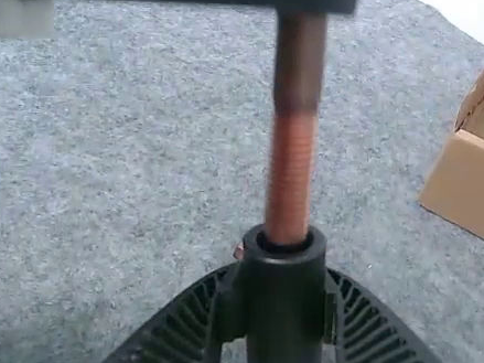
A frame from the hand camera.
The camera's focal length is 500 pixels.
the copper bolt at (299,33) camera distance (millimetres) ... 100
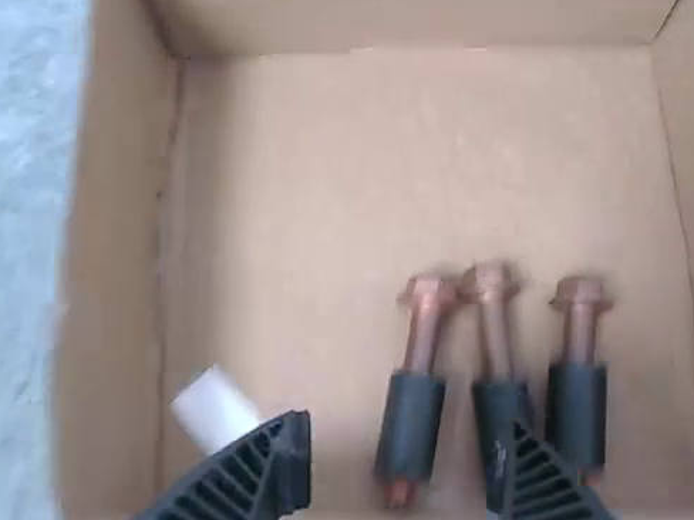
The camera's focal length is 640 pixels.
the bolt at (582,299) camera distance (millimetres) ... 206
